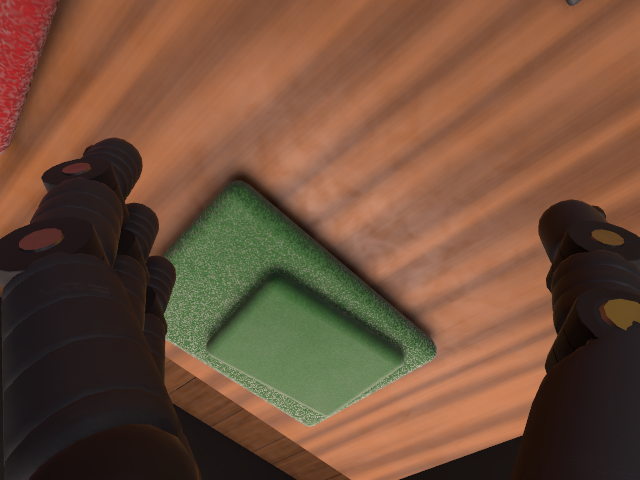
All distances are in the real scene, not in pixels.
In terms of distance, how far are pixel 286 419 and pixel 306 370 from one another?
182 millimetres

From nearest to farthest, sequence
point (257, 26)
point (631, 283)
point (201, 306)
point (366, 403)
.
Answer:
1. point (631, 283)
2. point (257, 26)
3. point (201, 306)
4. point (366, 403)

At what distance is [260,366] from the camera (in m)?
0.426

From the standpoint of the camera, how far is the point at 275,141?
1.116ft

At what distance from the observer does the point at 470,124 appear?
0.322 meters

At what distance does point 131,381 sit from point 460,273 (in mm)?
394

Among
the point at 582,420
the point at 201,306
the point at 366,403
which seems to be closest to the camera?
the point at 582,420

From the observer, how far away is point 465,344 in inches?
18.06

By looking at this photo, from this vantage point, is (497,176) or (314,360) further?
(314,360)

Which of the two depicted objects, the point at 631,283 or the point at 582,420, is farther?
the point at 631,283

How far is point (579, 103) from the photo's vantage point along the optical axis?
0.309 meters

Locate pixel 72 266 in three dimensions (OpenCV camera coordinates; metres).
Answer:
(-0.042, 0.004, 0.066)

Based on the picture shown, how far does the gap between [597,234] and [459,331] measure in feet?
1.200

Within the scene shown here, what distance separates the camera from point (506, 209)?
1.188ft

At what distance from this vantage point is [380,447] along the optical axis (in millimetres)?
585

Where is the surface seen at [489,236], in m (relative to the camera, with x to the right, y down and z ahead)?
(0.165, -0.003, 0.379)

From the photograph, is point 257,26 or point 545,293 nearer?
point 257,26

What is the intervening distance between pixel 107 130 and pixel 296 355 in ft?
0.926

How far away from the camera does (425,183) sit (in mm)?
353

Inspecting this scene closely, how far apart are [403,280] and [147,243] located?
32.6 cm

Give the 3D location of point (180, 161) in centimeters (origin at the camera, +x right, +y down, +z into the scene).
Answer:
(-12.8, -7.2, 35.6)

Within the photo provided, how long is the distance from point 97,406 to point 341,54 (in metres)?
0.306

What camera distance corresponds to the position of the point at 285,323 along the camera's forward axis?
0.389 meters
